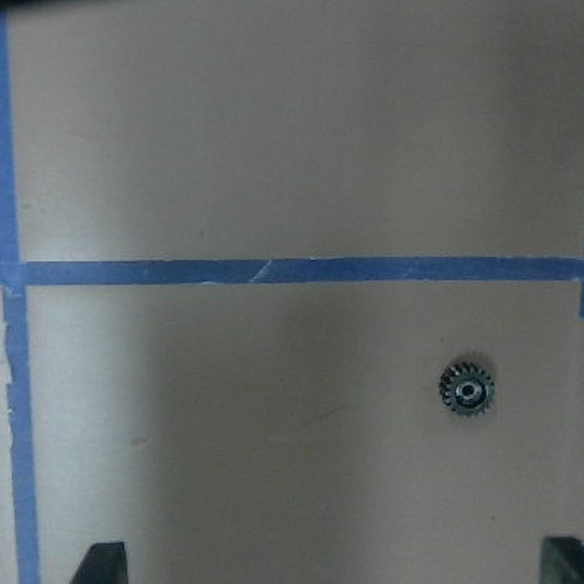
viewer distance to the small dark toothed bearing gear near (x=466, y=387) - 29.1 centimeters.
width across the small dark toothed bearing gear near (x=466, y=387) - 2.3 centimeters.
